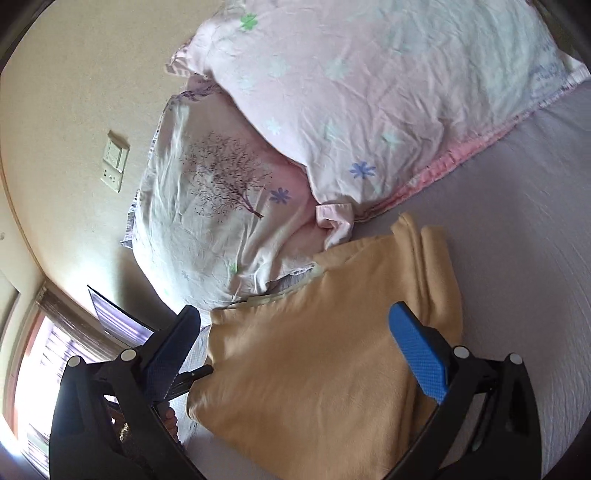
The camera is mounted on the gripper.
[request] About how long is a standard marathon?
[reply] A standard marathon is about 42.2 kilometres long.
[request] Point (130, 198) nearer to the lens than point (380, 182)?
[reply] no
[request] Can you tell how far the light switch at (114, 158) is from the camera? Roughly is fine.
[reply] About 43 cm.
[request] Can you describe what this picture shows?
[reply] A gripper with black jaws is over a bed with a folded tan cloth and two patterned pillows, with a wall and a bright window to the left.
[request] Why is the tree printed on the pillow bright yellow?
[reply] The printed tree isn't bright yellow; it is a dark, purplish-brown colour.
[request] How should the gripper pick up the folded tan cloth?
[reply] Pinch a folded edge gently and lift it slowly so that it stays folded.
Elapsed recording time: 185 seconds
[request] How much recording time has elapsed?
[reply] 185 seconds
